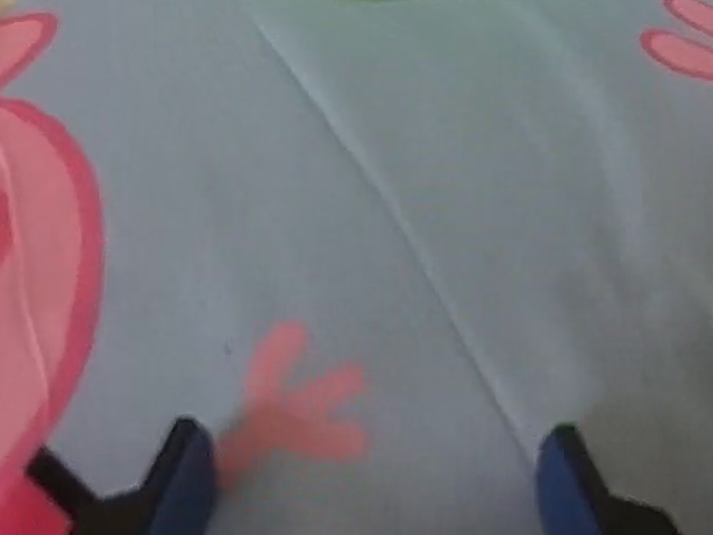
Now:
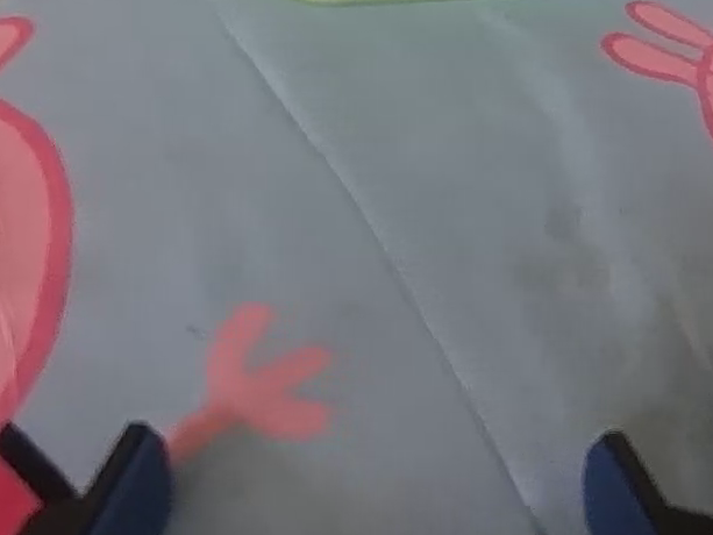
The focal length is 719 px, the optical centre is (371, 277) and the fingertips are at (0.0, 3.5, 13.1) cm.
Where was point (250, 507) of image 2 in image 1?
[288, 530]
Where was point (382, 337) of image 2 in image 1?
[419, 355]
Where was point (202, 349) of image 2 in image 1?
[237, 368]
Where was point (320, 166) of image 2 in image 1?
[354, 174]
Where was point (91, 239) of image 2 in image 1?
[122, 250]
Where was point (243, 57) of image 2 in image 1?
[274, 56]
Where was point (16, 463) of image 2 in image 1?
[52, 490]
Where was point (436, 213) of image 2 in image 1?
[474, 224]
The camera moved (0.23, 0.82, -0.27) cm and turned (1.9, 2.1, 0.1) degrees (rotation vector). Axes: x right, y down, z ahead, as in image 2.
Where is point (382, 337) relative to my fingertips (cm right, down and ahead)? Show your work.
In image 1: (419, 355)
Lens distortion: small
Without the rotation = (419, 355) rotated by (-1.9, -2.1, -0.1) degrees = (393, 379)
Parallax in y = 379 - 337 = 42 px
Pixels from centre = 379 - 277 = 102 px
Depth = (focal length * move down - pixels from centre * move ahead) / parallax = (719 * 0.82 - 102 * (-0.27)) / 42 = (589.58 - (-27.54)) / 42 = 617.12 / 42 = 14.7 cm
Right of the camera = (x - centre x) * depth / focal length = (382 - 371) * 14.7 / 719 = 0.2 cm
Down from the camera = (y - centre y) * depth / focal length = (337 - 277) * 14.7 / 719 = 1.2 cm
Offset = (right, down, depth) - fingertips = (0.2, 1.2, 14.7) - (0.0, 3.5, 13.1) = (0.2, -2.3, 1.6) cm
Is that point where the fingertips would close? no
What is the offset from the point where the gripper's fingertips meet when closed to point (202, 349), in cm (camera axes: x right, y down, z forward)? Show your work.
In image 1: (237, 368)
Lens distortion: small
Without the rotation = (237, 368) rotated by (-1.9, -2.1, -0.1) degrees = (209, 393)
Parallax in y = 393 - 349 = 44 px
Pixels from centre = 393 - 277 = 116 px
Depth = (focal length * move down - pixels from centre * move ahead) / parallax = (719 * 0.82 - 116 * (-0.27)) / 44 = (589.58 - (-31.32)) / 44 = 620.9 / 44 = 14.1 cm
Right of the camera = (x - centre x) * depth / focal length = (202 - 371) * 14.1 / 719 = -3.3 cm
Down from the camera = (y - centre y) * depth / focal length = (349 - 277) * 14.1 / 719 = 1.4 cm
Offset = (right, down, depth) - fingertips = (-3.3, 1.4, 14.1) - (0.0, 3.5, 13.1) = (-3.3, -2.1, 1.0) cm
Is that point where the fingertips would close? no
